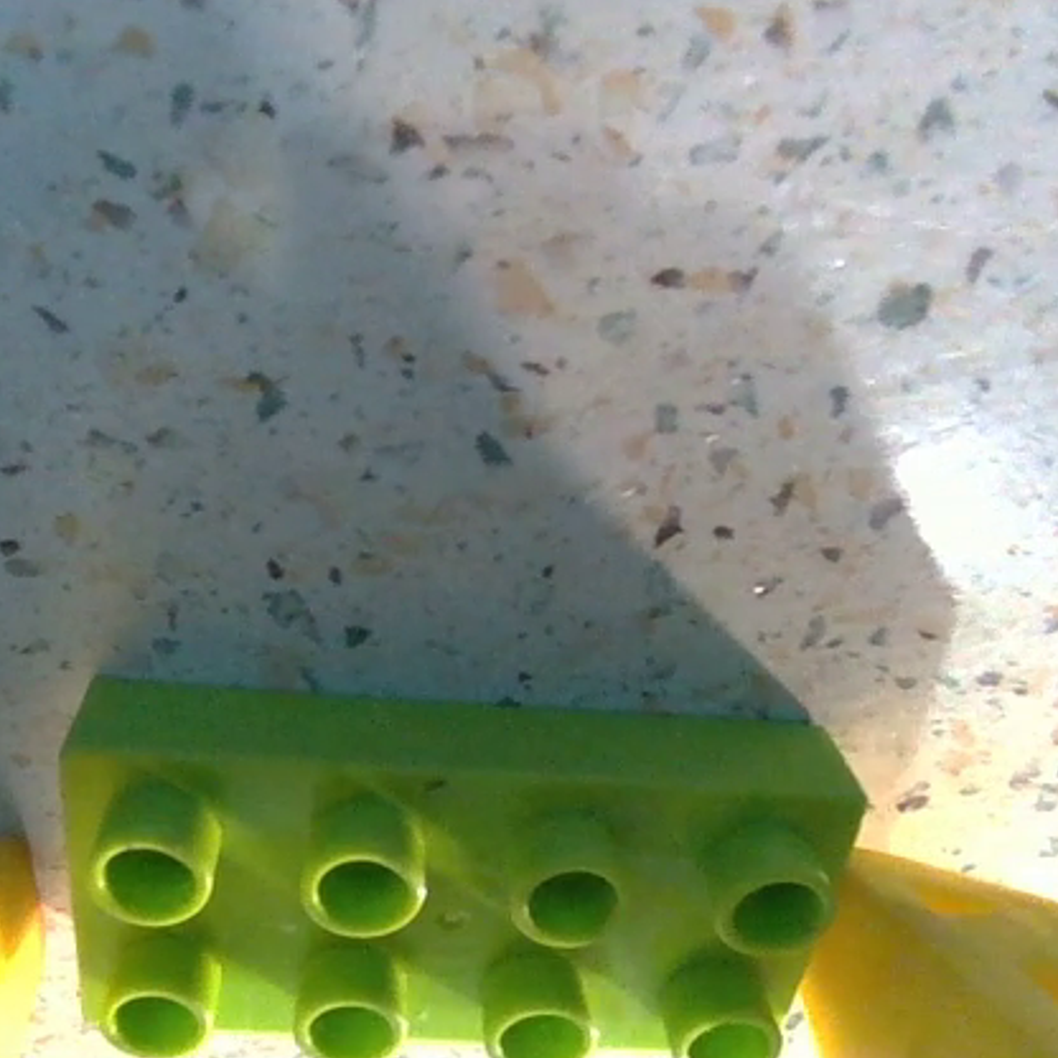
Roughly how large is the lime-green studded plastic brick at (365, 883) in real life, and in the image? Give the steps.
True size ≈ 6.0 cm
Opposite edges: (70, 863), (831, 915)
Size in the image = √((831 − 70)² + (915 − 863)²) = 763 px
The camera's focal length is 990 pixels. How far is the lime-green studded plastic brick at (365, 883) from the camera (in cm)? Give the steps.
Distance = focal length × true size ÷ size in the image = 990 × 6.0 ÷ 763 = 7.8 cm
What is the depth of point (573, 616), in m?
0.08
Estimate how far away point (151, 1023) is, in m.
0.08
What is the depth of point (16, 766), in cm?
8.7
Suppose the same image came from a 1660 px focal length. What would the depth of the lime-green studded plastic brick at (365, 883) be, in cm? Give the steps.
Distance = focal length × true size ÷ size in the image = 1660 × 6.0 ÷ 763 = 13.1 cm
